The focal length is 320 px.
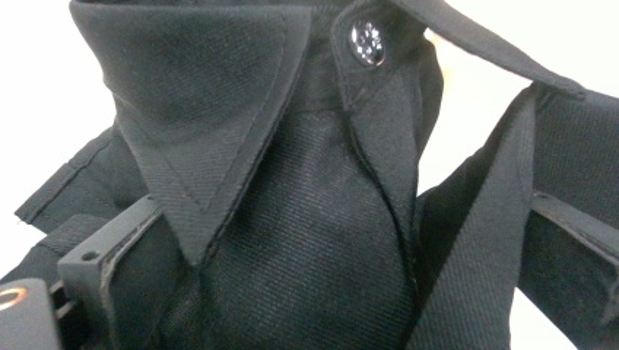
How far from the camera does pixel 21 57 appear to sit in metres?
0.14

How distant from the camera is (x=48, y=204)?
12.6 cm

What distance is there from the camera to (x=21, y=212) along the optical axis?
0.12m

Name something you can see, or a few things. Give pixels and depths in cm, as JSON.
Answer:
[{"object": "dark button", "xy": [368, 40], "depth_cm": 6.9}]

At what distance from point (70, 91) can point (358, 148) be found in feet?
0.48

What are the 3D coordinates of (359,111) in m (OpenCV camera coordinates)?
(0.011, -0.014, 0.069)

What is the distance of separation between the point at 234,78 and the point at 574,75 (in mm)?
206

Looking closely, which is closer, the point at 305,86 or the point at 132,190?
the point at 305,86

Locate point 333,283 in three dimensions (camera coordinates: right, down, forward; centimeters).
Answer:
(0.5, 2.1, 6.2)

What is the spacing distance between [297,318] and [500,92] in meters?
0.16

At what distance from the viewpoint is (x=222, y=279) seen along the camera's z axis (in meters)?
0.06

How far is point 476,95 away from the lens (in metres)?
0.16

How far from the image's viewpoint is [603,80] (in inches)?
7.02

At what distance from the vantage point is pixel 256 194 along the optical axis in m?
0.07

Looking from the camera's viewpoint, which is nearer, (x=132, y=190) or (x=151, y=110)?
(x=151, y=110)

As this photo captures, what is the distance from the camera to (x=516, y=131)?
6.4cm

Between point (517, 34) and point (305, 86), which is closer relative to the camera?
point (305, 86)
